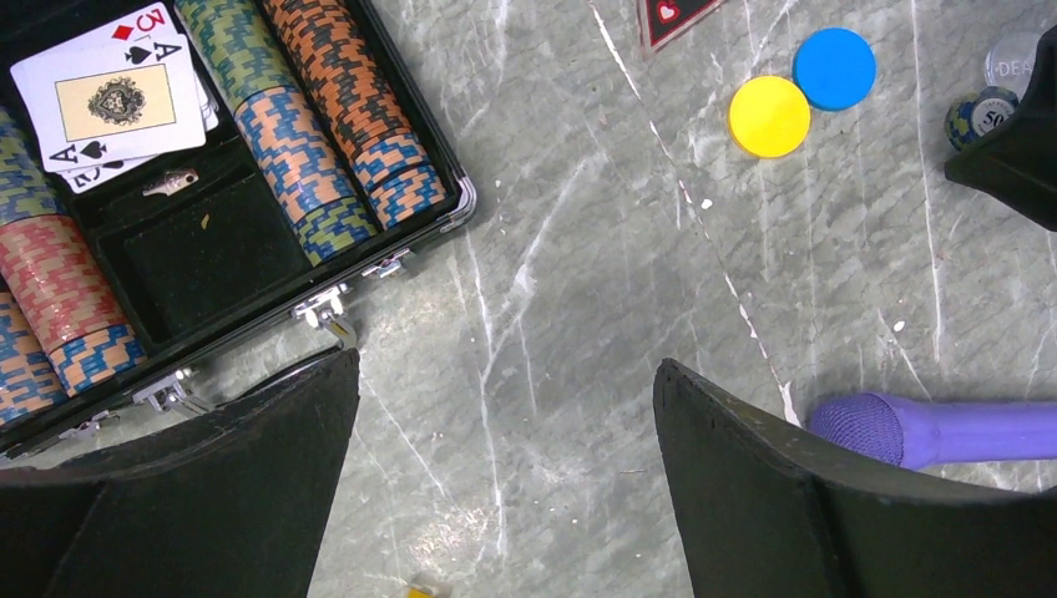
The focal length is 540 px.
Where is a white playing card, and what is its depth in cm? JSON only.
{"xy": [111, 96], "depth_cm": 29.1}
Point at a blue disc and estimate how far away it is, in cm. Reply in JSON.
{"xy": [834, 62], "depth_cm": 32.7}
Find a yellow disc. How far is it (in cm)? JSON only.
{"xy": [768, 106], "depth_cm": 32.5}
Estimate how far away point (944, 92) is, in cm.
33.4
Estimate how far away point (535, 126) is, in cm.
32.6
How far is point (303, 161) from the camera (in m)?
0.277
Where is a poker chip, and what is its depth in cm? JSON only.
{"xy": [97, 355], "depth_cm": 27.4}
